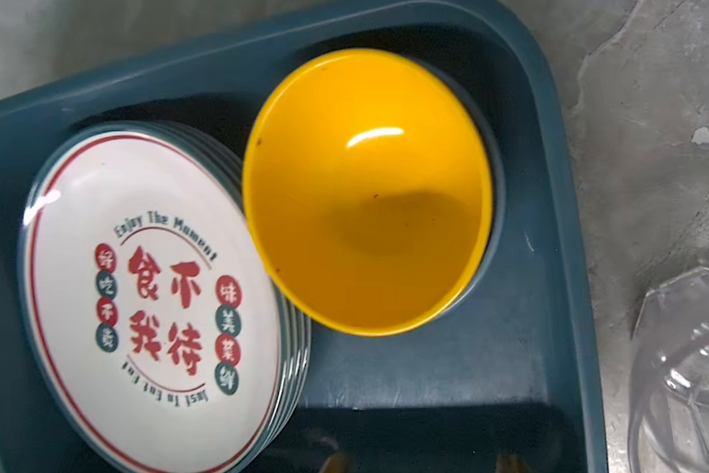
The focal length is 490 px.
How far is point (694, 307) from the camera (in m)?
0.23
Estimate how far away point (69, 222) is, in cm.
30.0
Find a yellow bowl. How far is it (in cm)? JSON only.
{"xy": [366, 165], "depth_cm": 23.2}
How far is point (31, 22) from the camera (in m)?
0.33
